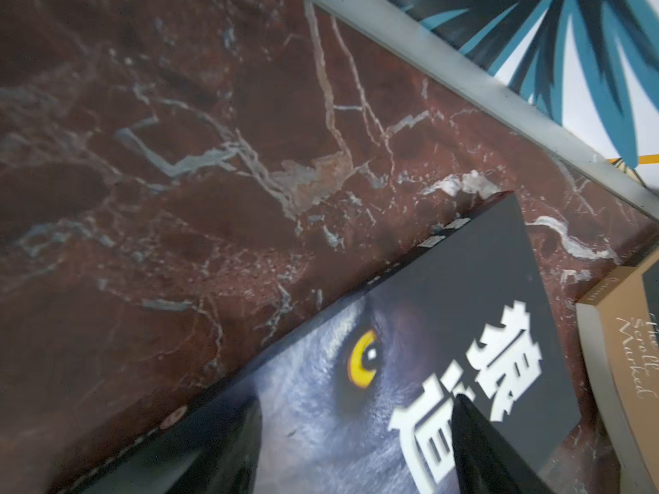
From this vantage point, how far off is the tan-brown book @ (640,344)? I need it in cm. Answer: The camera sees the tan-brown book @ (640,344) at a depth of 19.2 centimeters.
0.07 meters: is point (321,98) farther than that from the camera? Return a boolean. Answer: True
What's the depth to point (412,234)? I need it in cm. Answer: Point (412,234) has a depth from the camera of 13.5 centimeters.
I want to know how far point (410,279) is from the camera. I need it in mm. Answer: The estimated depth of point (410,279) from the camera is 120 millimeters.
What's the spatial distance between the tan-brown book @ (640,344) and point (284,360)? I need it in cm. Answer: Taking depth into account, the tan-brown book @ (640,344) and point (284,360) are 26.2 centimeters apart.
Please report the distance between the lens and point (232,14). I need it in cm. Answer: Point (232,14) has a depth from the camera of 10.2 centimeters.
